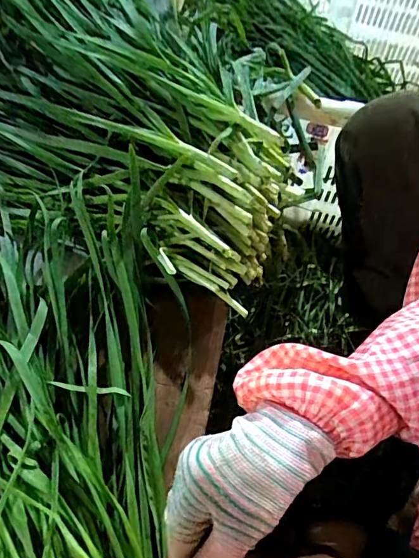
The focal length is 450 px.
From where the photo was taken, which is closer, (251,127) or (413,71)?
(251,127)

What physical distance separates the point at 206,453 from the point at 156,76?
351 millimetres

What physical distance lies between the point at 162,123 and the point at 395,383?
0.31m

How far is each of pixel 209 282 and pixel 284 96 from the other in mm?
262

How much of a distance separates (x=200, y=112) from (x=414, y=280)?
0.850 ft

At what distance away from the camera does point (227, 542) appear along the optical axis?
25.8 centimetres

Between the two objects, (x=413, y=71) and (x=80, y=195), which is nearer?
(x=80, y=195)

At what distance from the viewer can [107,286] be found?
411 millimetres

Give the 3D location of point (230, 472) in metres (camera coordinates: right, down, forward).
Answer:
(0.013, 0.121, 0.258)

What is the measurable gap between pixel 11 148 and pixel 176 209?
8.05 inches

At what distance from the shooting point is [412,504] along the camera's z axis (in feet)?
1.48

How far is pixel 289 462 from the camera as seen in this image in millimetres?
265

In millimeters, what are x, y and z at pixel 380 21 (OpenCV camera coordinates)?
(337, -485, 972)

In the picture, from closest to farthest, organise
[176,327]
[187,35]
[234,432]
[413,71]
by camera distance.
[234,432]
[176,327]
[187,35]
[413,71]

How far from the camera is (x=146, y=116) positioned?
45.4cm

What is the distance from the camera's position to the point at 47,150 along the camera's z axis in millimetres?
496

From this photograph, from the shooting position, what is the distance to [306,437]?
10.64 inches

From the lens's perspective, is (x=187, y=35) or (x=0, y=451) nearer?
(x=0, y=451)

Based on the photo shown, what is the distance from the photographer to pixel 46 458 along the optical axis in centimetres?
32.9

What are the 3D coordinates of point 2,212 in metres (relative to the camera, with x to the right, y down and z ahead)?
(-0.205, -0.060, 0.473)

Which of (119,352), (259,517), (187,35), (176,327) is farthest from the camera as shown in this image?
(187,35)

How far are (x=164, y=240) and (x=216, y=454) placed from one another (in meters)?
0.22

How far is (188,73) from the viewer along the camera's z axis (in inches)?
18.30
